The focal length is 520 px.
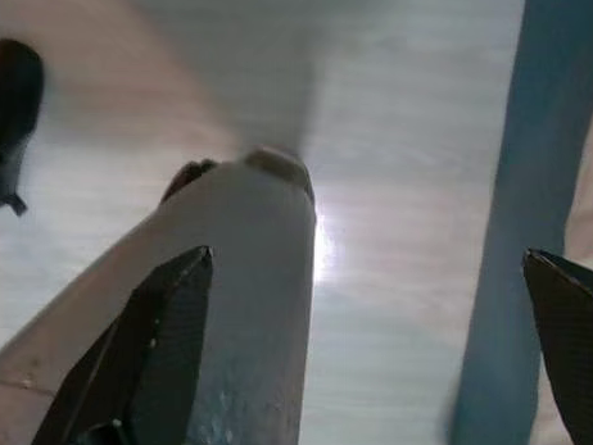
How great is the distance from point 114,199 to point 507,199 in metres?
0.458

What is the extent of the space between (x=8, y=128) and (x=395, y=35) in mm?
431

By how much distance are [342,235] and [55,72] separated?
0.372m

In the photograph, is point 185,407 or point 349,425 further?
point 349,425

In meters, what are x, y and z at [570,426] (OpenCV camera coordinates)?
(0.050, 0.037, 0.093)

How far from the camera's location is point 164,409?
0.085 meters

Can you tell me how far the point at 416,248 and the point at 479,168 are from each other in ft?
0.403

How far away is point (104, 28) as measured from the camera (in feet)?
1.892

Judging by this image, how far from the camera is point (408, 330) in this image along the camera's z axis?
2.161ft

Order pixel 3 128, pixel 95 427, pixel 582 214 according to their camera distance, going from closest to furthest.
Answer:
pixel 95 427 < pixel 582 214 < pixel 3 128

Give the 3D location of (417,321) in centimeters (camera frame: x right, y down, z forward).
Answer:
(15.5, 12.4, 65.6)

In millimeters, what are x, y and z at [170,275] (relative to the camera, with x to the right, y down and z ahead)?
(-24, 10, 100)

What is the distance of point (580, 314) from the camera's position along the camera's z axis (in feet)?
0.293

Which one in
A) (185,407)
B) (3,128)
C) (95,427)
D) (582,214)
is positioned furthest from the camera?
(3,128)

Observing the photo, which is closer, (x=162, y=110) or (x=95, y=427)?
(x=95, y=427)

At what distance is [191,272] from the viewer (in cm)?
10.2

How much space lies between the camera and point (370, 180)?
61.2 cm

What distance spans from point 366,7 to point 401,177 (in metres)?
0.200

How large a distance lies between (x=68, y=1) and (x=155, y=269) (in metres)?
0.573

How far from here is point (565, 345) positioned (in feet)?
0.314

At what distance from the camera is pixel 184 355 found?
9.5cm

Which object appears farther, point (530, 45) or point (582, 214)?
point (530, 45)

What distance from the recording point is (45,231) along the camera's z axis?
613 millimetres
